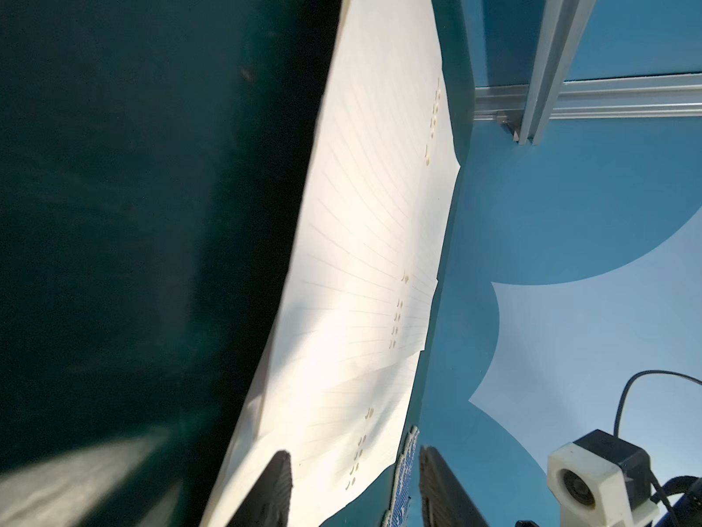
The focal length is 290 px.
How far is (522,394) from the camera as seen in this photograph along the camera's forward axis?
1.600 ft

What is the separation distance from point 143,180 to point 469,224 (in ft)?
1.65

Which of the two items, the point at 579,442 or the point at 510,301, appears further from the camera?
the point at 510,301

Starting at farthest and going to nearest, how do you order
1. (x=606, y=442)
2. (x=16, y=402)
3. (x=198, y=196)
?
(x=606, y=442), (x=198, y=196), (x=16, y=402)

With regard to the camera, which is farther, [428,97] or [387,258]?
[428,97]

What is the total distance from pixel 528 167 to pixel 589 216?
0.364 ft

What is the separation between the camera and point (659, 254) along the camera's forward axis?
406 millimetres

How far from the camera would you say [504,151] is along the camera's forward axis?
472 mm

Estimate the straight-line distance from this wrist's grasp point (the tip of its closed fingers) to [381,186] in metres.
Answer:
0.10

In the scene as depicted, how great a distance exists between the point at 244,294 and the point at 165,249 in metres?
0.03

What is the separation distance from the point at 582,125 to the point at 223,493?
570 millimetres

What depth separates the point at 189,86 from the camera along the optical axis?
0.229ft

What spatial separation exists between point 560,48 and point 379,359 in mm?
273

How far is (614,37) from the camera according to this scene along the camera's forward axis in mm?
342

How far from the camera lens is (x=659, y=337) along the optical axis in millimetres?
410

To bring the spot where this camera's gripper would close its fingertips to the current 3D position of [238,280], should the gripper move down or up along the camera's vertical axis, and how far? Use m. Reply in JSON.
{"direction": "up", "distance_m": 0.051}

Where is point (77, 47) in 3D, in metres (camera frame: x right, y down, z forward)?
(-0.046, -0.034, 0.053)

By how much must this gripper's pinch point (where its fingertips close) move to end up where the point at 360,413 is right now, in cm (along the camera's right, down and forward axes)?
(0.4, 4.0, 10.3)

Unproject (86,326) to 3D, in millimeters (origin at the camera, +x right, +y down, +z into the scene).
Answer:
(-52, 12, 58)

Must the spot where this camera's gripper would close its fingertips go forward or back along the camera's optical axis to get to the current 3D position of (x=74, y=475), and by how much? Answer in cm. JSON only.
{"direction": "back", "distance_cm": 3.3}

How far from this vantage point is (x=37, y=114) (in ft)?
0.16

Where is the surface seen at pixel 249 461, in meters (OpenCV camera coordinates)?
(-0.035, 0.064, 0.099)

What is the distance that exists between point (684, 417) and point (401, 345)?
1.594 feet

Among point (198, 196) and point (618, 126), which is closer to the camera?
point (198, 196)

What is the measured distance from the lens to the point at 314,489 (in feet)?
0.50

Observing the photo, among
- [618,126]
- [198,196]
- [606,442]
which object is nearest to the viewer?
[198,196]

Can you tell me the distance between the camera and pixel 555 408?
470 mm
